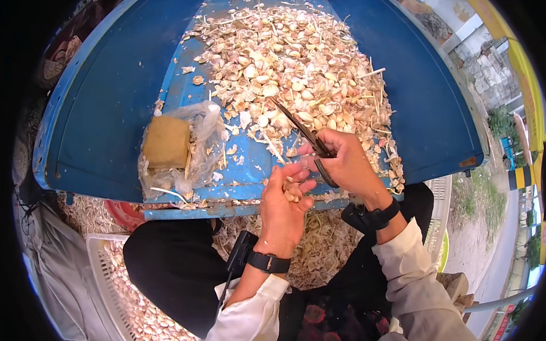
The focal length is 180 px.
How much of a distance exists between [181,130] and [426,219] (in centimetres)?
59.0

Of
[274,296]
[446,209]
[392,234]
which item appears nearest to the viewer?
[274,296]

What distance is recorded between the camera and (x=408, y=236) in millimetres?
208

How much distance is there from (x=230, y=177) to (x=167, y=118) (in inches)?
6.82

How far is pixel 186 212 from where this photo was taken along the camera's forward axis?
11.55 inches

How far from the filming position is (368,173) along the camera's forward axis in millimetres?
224

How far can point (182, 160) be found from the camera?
28.5cm

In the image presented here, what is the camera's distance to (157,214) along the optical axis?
28.9 centimetres

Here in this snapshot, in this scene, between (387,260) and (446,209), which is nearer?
(387,260)

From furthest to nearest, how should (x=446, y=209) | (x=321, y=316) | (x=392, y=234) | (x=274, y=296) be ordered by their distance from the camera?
(x=446, y=209), (x=321, y=316), (x=392, y=234), (x=274, y=296)

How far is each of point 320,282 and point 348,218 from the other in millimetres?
377

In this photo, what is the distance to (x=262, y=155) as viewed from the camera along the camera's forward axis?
0.340 m

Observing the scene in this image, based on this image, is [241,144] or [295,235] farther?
[241,144]

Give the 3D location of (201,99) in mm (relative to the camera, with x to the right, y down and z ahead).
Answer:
(-163, -162, 359)

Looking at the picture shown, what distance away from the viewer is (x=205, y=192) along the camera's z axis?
31.0 centimetres

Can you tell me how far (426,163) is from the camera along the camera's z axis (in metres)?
0.293

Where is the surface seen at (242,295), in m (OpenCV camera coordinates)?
(-0.045, 0.169, 0.198)

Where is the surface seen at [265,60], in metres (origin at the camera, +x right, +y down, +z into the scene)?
(-0.022, -0.270, 0.379)

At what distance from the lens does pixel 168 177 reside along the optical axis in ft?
0.987

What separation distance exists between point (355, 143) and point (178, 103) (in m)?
0.376

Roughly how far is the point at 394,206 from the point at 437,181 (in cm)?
75.4

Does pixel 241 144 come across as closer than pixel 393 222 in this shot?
No

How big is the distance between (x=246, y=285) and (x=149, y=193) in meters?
0.242
